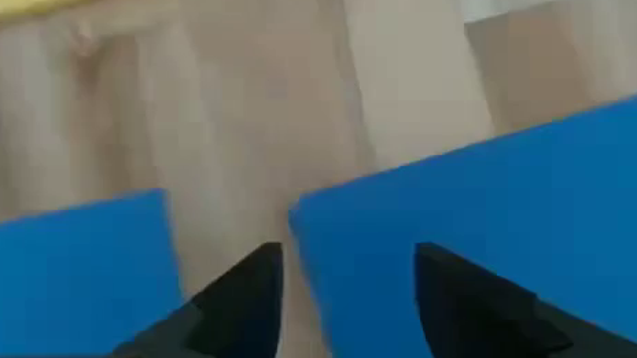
**Question:** I'd like the distance from the camera to point (618, 184).
**Answer:** about 134 mm

**Question:** I'd like the distance from the camera to the bare wood strip at (338, 110).
**Answer:** about 133 mm

**Question:** I'd like the distance from the camera to point (551, 29).
**Answer:** about 139 mm

**Question:** I'd like the distance from the camera to point (420, 67).
**Answer:** about 136 mm

**Question:** I'd like the distance from the camera to point (606, 30).
**Answer:** about 140 mm

**Question:** I'd like the distance from the camera to point (242, 314).
**Answer:** about 68 mm

**Question:** Please estimate how far point (242, 314) lies from the bare wood strip at (338, 110).
**Answer:** about 79 mm

**Question:** What distance separates point (606, 30) from point (420, 85)?
**Answer:** about 61 mm

